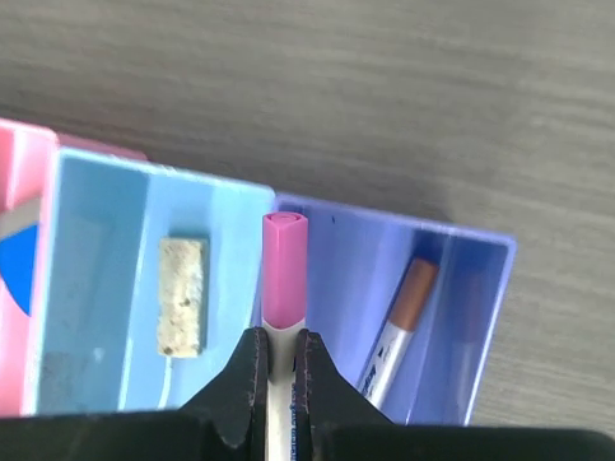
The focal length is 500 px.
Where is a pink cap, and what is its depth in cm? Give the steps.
Position in the image: (284, 229)
Endpoints: (285, 213), (285, 327)
Size in pixels = 327 - 213 = 114 px
Real size ≈ 3.2 cm
Depth = focal length × real size / size in pixels = 500 × 3.2 / 114 = 14.0 cm
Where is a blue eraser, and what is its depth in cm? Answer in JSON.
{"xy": [9, 233], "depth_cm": 21.9}
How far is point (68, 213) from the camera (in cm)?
17.0
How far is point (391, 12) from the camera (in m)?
0.207
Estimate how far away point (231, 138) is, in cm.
22.5
